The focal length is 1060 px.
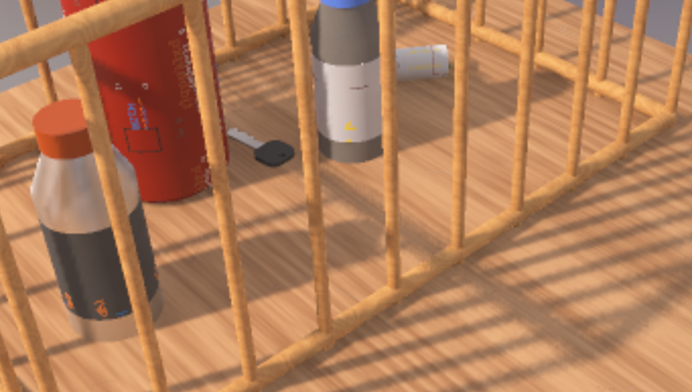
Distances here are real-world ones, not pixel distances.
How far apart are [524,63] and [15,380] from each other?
281mm

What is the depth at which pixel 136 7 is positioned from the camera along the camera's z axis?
1.162 feet

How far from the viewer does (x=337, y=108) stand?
2.026 ft

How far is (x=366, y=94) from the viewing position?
613 millimetres

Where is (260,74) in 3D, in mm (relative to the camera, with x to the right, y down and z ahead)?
(-58, -82, 729)

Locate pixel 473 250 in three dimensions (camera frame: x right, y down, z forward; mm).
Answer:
(67, 29, 559)

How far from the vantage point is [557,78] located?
70.5 centimetres

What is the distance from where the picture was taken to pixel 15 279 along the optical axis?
368 mm

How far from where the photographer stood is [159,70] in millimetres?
561

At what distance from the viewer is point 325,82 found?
611mm

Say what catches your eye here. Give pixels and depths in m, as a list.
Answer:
- key (264, 151): 0.649 m
- jar (147, 49): 0.552 m
- bottle (88, 226): 0.482 m

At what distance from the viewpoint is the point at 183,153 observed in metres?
0.595
